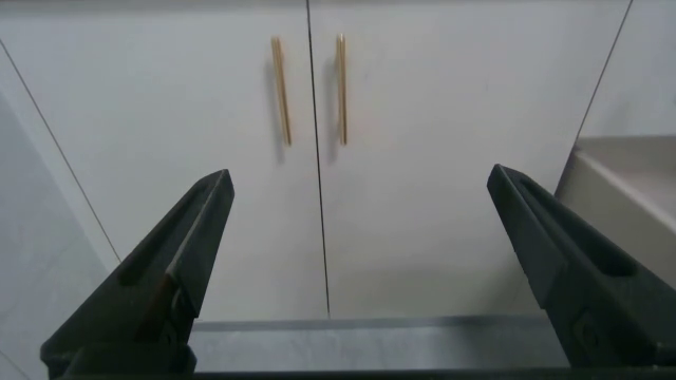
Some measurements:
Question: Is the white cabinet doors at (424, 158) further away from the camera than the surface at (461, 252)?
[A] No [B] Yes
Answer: A

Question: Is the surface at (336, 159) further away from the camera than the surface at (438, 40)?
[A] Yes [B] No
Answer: A

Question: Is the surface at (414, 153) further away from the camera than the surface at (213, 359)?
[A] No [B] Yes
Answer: A

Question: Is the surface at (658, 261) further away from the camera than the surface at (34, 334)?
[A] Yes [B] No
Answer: B

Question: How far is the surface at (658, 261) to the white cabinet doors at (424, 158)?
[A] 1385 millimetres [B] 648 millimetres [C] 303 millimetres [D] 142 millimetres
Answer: C

